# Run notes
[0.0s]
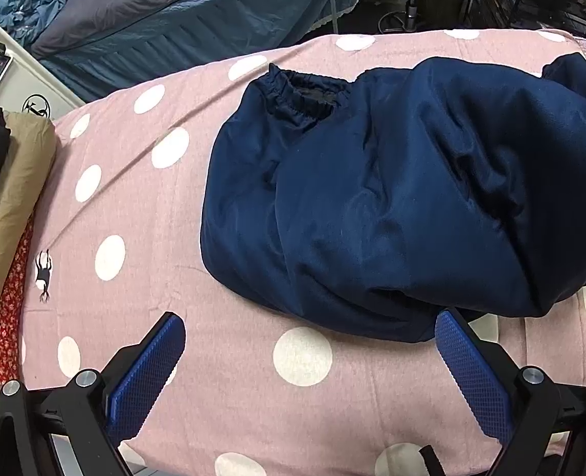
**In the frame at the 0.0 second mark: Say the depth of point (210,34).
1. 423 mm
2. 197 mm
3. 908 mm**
3. 908 mm

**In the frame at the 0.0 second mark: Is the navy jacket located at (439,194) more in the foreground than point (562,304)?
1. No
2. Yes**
2. Yes

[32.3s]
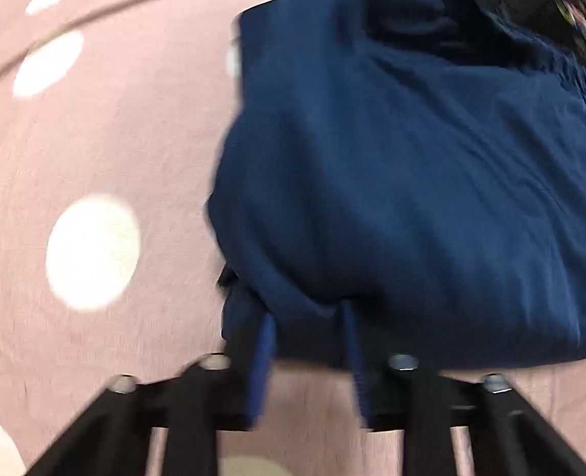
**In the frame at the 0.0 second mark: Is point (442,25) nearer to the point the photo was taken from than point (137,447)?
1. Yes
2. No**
2. No

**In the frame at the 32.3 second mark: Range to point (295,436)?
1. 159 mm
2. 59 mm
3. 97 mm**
1. 159 mm

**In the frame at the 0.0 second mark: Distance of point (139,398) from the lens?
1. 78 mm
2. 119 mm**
1. 78 mm

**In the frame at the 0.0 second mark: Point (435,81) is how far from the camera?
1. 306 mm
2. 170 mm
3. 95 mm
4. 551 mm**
2. 170 mm

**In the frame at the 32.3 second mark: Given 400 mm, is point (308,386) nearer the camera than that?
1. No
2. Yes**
2. Yes

